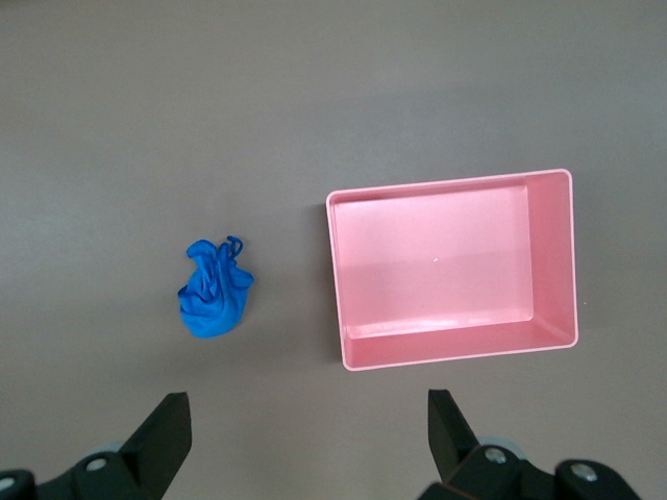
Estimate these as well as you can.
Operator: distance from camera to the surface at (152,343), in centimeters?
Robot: 63.5 centimeters.
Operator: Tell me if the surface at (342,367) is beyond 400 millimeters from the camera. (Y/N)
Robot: Y.
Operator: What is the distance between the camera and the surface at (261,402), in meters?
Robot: 0.648 meters.
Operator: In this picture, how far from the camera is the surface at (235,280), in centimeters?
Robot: 59.5 centimeters.
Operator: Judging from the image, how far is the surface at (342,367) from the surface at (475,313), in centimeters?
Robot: 22.7 centimeters.
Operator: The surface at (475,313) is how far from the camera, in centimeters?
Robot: 63.3 centimeters.
